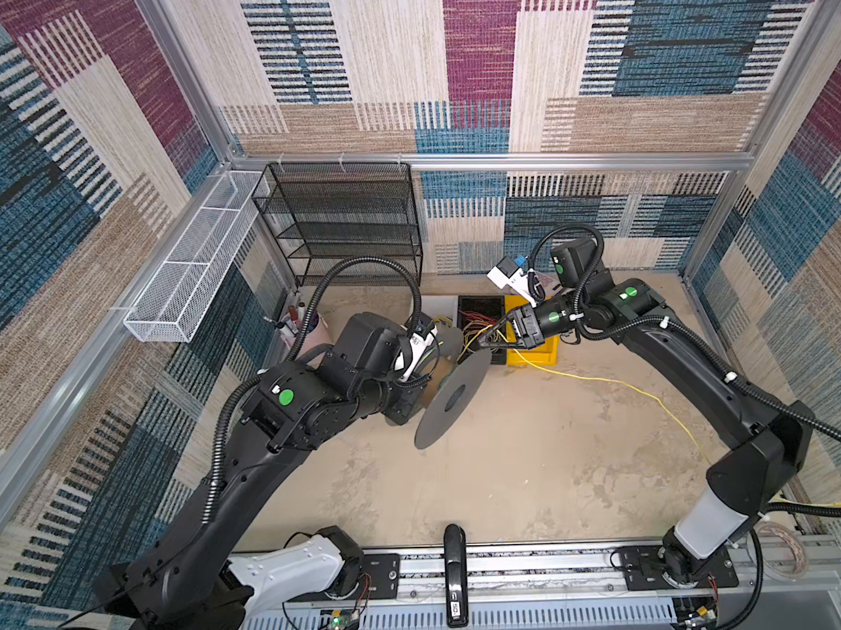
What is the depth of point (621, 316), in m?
0.54
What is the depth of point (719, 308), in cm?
114.0
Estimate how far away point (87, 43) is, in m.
0.61
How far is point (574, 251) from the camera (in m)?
0.59
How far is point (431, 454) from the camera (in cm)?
89.4
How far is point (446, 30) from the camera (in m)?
0.77
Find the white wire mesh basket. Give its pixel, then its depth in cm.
(175, 302), 71.8 cm
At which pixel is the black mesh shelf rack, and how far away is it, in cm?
(316, 210), 108.5 cm
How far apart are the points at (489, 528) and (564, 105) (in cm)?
89.0
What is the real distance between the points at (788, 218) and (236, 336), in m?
1.26
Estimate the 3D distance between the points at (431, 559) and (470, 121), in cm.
90.6
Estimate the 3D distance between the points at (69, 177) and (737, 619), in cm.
123.7
